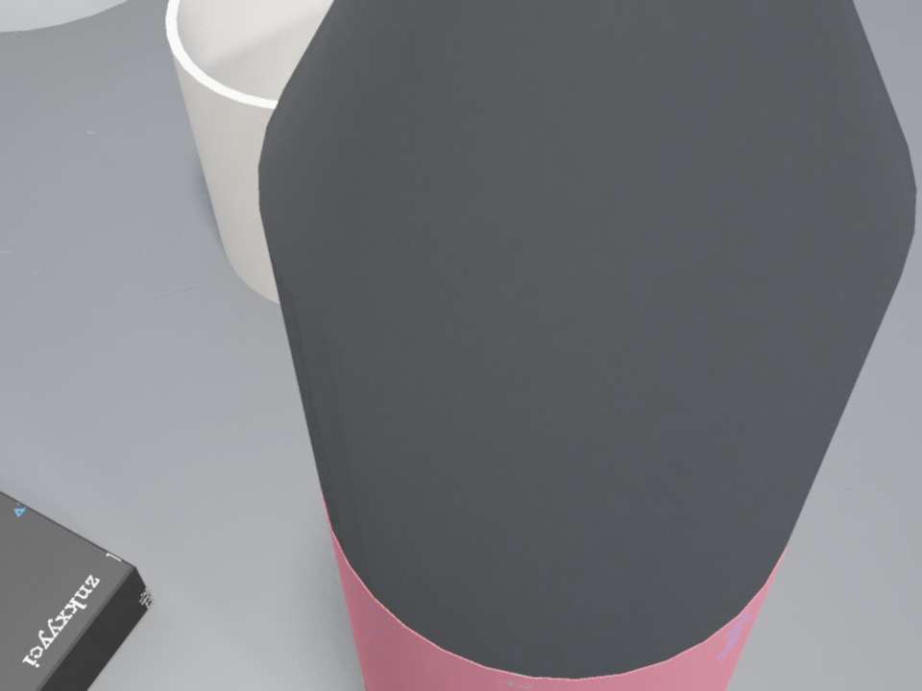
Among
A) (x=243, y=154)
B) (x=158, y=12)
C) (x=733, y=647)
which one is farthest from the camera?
(x=158, y=12)

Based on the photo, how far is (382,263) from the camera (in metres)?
0.15

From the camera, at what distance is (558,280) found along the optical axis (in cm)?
13.8

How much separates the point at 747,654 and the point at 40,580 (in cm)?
20.6

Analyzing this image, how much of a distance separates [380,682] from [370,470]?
0.321ft

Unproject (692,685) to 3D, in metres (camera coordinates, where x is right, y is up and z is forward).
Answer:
(0.042, -0.062, 0.232)

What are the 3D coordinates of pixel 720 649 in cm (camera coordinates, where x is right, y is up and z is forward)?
(4.6, -5.4, 22.5)

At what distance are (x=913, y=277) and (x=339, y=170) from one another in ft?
1.15

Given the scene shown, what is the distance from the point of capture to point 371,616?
0.23m

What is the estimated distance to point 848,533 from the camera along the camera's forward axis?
395mm

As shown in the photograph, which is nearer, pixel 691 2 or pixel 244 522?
pixel 691 2

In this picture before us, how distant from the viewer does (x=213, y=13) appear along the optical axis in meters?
0.42

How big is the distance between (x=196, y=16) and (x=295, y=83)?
0.868 feet

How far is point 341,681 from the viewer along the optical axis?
0.37m

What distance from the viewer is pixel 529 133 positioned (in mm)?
132

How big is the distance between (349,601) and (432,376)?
111mm

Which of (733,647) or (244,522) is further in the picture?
(244,522)

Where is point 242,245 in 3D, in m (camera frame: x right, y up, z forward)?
(-0.075, 0.034, 0.435)

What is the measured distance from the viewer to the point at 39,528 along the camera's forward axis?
372mm

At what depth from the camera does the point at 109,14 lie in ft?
1.78

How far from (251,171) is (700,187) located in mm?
278

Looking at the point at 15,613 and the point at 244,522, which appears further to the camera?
the point at 244,522

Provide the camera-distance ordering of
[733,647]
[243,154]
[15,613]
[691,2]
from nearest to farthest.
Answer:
[691,2] → [733,647] → [15,613] → [243,154]
